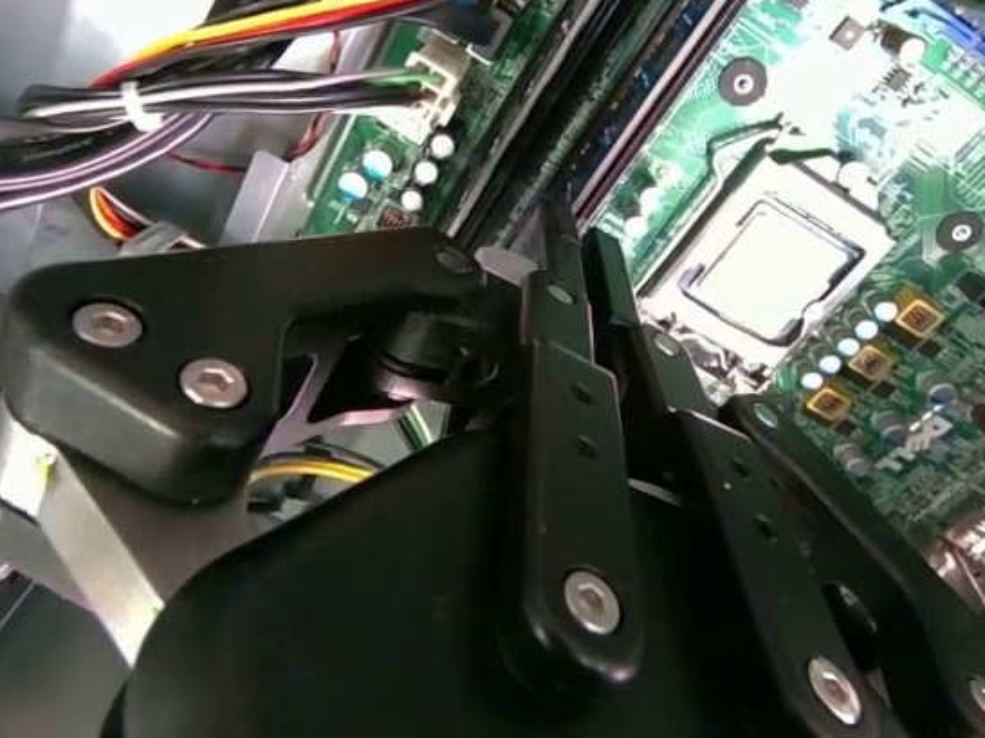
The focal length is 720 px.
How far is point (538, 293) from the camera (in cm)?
11.7
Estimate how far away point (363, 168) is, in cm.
19.3
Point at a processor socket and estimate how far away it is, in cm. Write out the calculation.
Position in the image: (780, 246)
Opposite edges: (707, 338), (832, 186)
Apparent size = sqrt((832 - 707)^2 + (338 - 186)^2) = 197 px
Physical size: about 5.4 cm
Distance from the camera = focal length * physical size / apparent size = 720 * 5.4 / 197 = 19.7 cm
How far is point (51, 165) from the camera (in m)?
0.139
